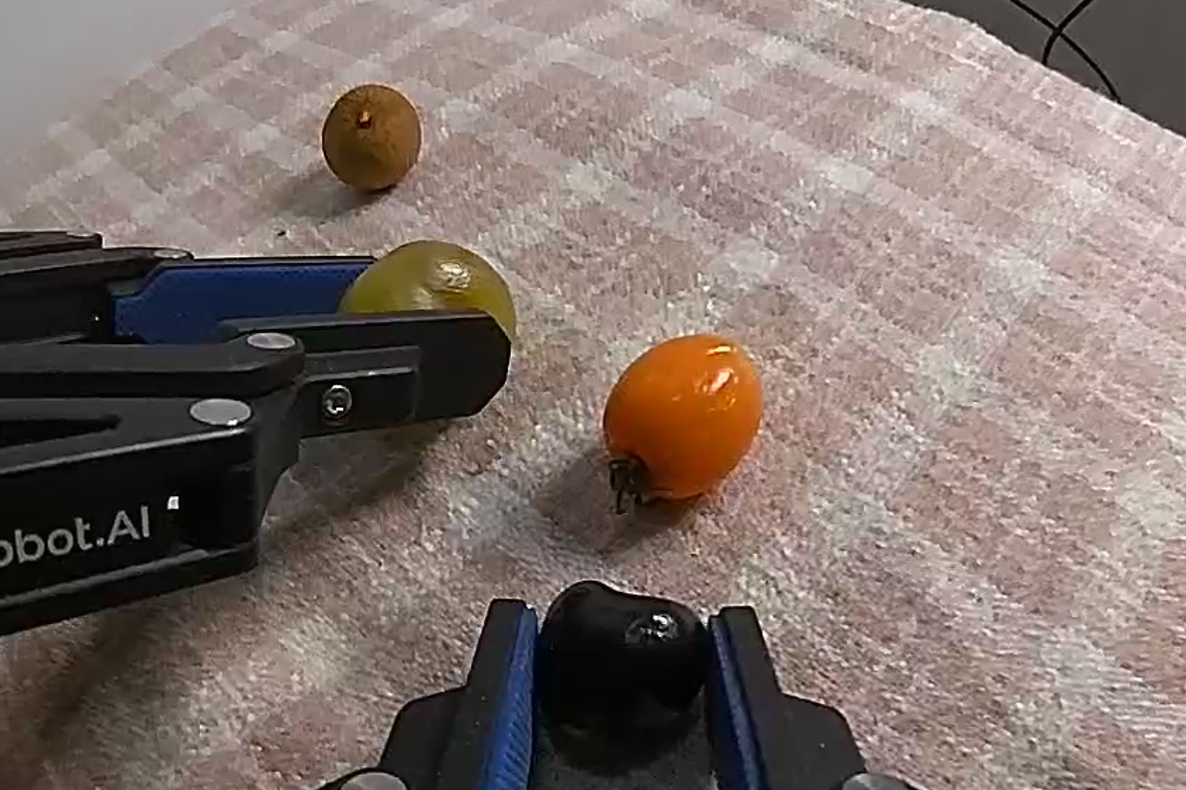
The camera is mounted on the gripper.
Question: Passing an item from the spot of the brown round fruit at (367, 134) to the spot of the small dark fruit at (621, 671), which image direction does it move: right or left? Format: JSON
Answer: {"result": "right"}

Question: With y measured upward from the image's bottom edge, which of the small orange fruit at (684, 412) or the brown round fruit at (367, 134) comes first when sorting by y ascending? Format: JSON
Answer: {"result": "the small orange fruit"}

Question: Suppose the image is rotated 180 degrees. Which of the small orange fruit at (684, 412) or the brown round fruit at (367, 134) would end up nearer the bottom edge? Format: JSON
Answer: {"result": "the brown round fruit"}

Question: Cutting a strip off one side of this photo to lose the brown round fruit at (367, 134) but keep the small orange fruit at (684, 412), which side should I cut, left or right? Format: JSON
Answer: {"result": "left"}

Question: Advising a photographer using on-camera flash on two matching objects: which risks being overexposed, the small dark fruit at (621, 671) or the brown round fruit at (367, 134)? Format: JSON
Answer: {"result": "the small dark fruit"}

